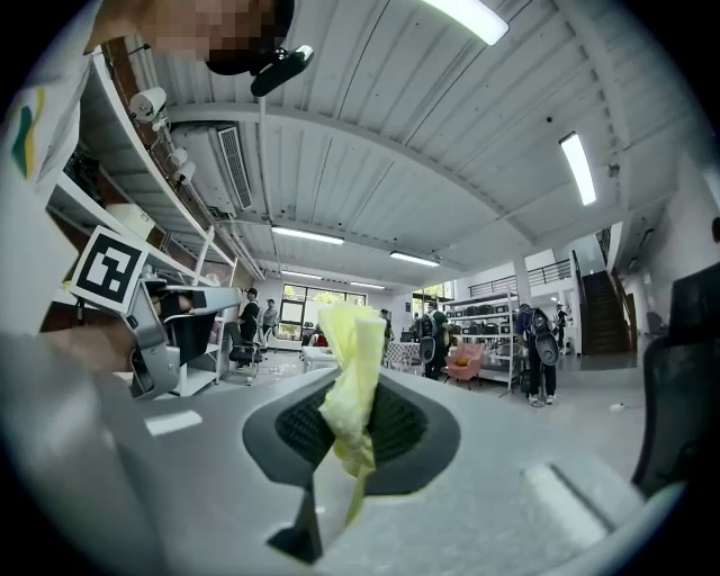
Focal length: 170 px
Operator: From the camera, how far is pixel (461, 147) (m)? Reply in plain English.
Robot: Roughly 1.26m.
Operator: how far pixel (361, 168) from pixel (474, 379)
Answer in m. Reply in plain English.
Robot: Roughly 4.16m in a straight line.
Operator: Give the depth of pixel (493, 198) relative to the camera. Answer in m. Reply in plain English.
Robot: Around 1.79m.
